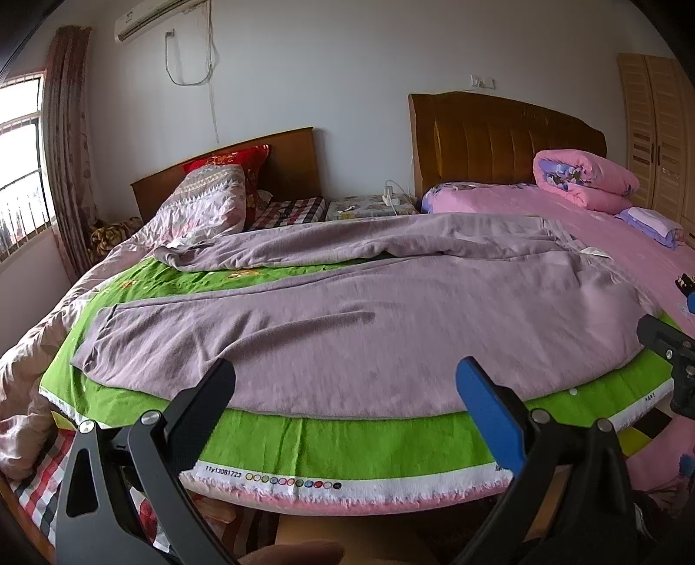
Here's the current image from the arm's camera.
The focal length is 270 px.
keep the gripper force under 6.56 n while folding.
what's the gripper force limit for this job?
the gripper force should stay under 6.56 n.

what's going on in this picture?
a pair of greyish pants is laid out on a green cloth in a bedroom, with two robot gripper jaws in front and beds behind.

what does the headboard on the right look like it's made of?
brown wood, by the look of it

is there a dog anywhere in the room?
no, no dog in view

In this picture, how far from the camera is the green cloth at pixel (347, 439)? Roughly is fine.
0.18m

